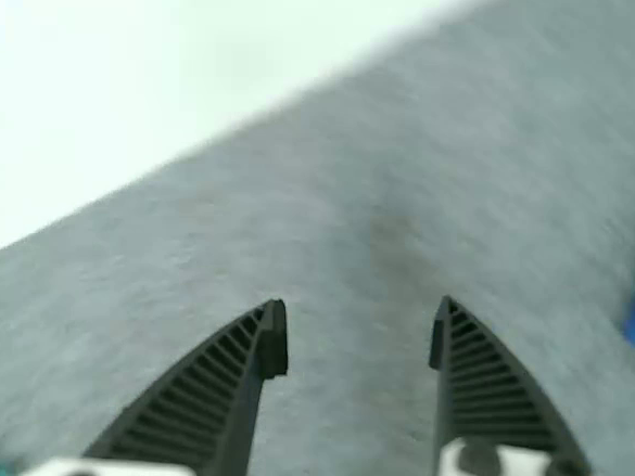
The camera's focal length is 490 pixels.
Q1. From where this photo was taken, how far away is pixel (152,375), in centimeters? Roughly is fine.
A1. ~34 centimeters

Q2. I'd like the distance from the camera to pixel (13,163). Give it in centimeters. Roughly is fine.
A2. ~35 centimeters

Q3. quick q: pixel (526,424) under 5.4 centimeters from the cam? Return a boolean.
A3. False

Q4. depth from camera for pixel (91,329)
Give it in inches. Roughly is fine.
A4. ~14 inches

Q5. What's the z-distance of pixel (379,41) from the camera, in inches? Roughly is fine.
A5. ~17 inches

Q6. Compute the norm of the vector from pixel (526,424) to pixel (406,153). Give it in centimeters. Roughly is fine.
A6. ~32 centimeters

